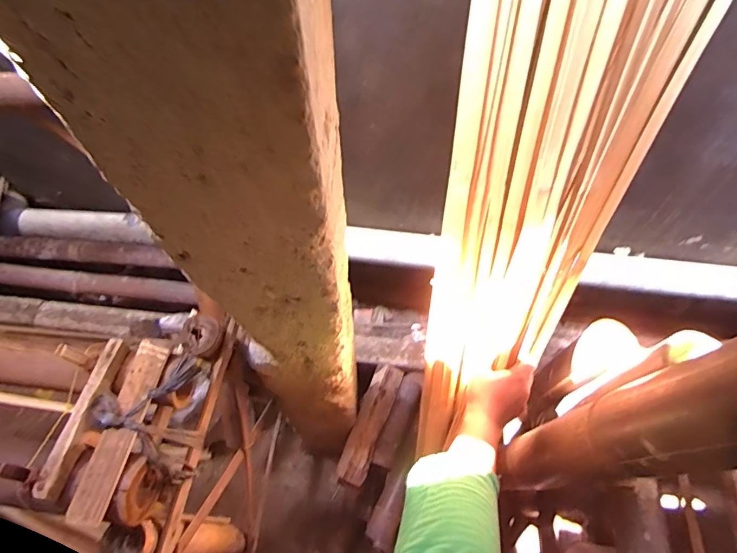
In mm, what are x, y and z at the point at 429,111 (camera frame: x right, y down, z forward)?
(143, -388, 1025)

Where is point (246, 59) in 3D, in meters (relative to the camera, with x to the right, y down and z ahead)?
(-0.063, -0.112, 0.224)

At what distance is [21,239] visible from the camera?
52.01 inches

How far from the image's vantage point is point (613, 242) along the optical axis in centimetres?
139.8

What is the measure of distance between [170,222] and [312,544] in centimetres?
118.1

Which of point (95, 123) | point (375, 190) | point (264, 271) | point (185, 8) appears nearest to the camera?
point (185, 8)

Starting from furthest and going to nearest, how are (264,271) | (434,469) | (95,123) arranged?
1. (434,469)
2. (264,271)
3. (95,123)

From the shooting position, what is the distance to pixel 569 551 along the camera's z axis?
780 mm

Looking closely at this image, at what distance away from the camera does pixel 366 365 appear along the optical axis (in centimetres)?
117.6

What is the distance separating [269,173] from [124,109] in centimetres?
9.3

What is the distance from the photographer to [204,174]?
1.009ft

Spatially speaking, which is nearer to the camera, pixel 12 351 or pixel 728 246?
pixel 12 351

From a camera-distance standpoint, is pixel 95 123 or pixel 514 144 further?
pixel 514 144

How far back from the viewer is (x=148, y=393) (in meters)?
0.532

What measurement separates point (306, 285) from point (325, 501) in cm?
107.9

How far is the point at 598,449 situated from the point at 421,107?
2.644 ft

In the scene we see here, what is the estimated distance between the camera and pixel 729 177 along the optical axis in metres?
1.122

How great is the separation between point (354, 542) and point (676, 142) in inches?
51.50

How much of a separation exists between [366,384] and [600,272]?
90.5 cm

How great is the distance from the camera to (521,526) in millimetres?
1076

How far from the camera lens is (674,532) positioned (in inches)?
43.94

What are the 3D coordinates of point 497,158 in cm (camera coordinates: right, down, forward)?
(18.8, -17.3, 63.5)
